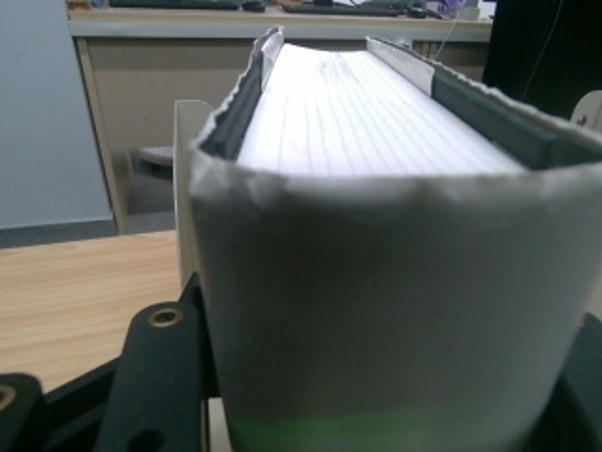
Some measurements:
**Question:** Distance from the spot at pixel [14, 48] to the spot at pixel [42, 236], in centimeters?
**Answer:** 61 cm

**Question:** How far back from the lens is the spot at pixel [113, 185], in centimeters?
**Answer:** 140 cm

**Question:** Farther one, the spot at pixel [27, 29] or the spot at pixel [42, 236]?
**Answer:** the spot at pixel [42, 236]

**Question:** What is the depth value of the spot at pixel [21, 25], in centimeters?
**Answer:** 110 cm

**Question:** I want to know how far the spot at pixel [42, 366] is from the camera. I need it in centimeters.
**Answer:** 27 cm

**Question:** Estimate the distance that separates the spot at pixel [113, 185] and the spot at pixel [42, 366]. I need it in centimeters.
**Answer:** 125 cm

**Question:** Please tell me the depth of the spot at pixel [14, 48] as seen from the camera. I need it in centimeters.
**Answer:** 112 cm

